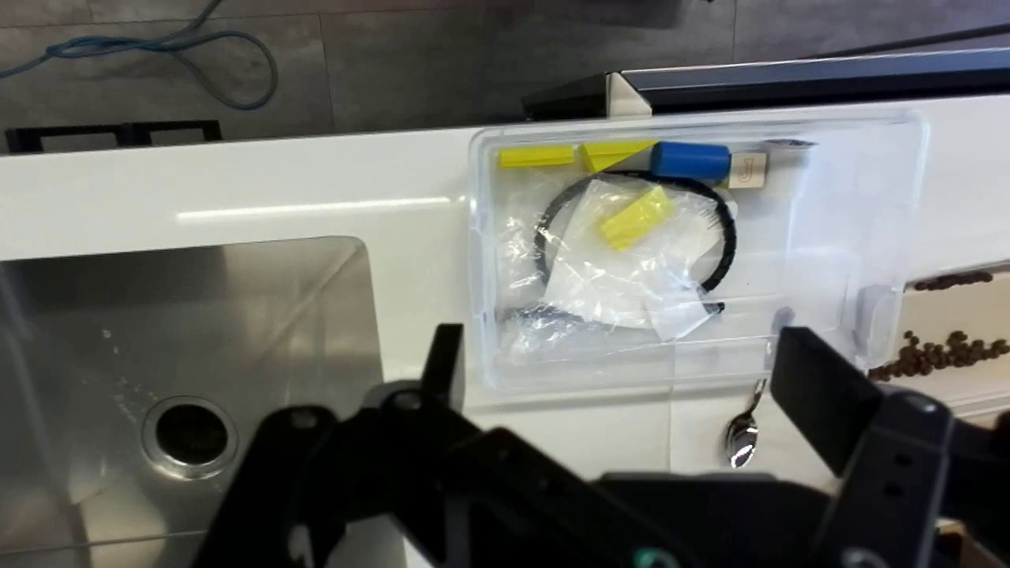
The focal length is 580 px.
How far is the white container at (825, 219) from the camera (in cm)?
55.4
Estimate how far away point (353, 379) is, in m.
0.556
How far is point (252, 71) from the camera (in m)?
1.297
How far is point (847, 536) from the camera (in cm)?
7.3
